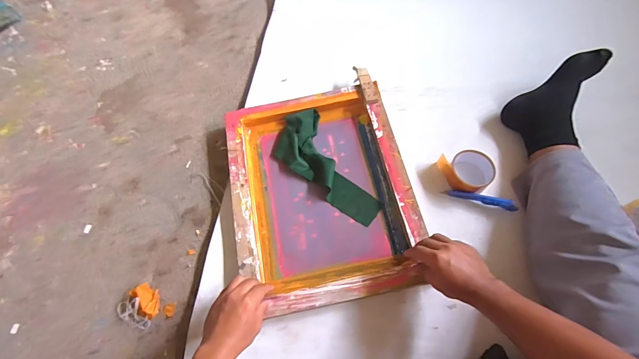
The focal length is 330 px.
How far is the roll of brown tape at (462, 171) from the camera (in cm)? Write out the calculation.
Endpoints: (438, 167), (496, 167)
Actual span ≈ 11.9 cm
Span in the image = 496 - 438 = 58 px
Depth = focal length * actual span / span in the image = 330 * 11.9 / 58 = 67.7 cm
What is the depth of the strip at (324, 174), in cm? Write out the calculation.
Endpoints: (284, 126), (381, 209)
Actual span ≈ 27.9 cm
Span in the image = sqrt((381 - 284)^2 + (209 - 126)^2) = 128 px
Depth = focal length * actual span / span in the image = 330 * 27.9 / 128 = 71.9 cm
